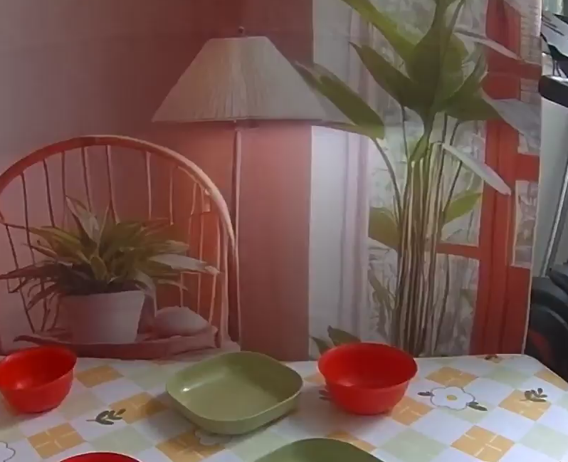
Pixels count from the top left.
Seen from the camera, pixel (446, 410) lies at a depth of 0.587 m.
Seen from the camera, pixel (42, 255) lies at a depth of 0.763 m.
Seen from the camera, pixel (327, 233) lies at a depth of 0.823 m.
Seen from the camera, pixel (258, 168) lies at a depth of 0.777 m.
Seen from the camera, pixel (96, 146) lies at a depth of 0.722 m.
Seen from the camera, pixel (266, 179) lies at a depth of 0.784 m.
